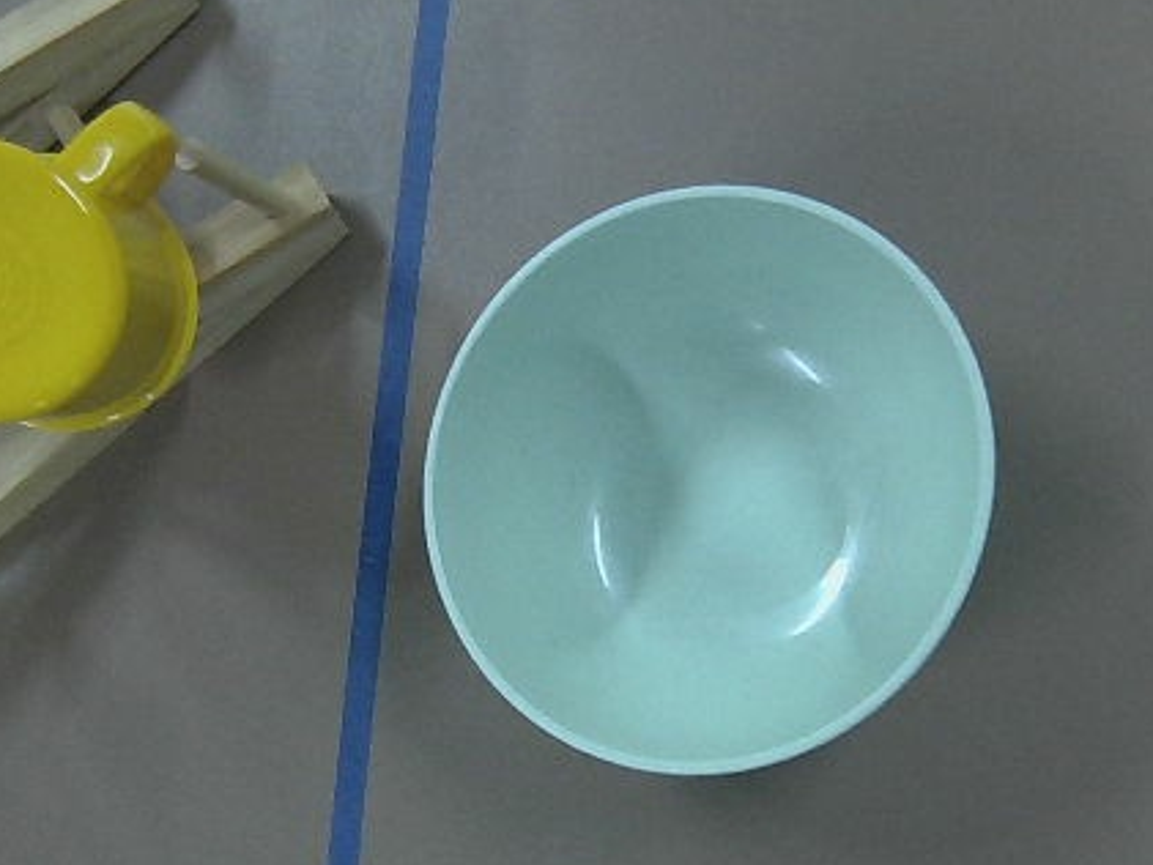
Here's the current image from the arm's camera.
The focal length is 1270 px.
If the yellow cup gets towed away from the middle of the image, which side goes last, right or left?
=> right
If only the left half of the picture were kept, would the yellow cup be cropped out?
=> no
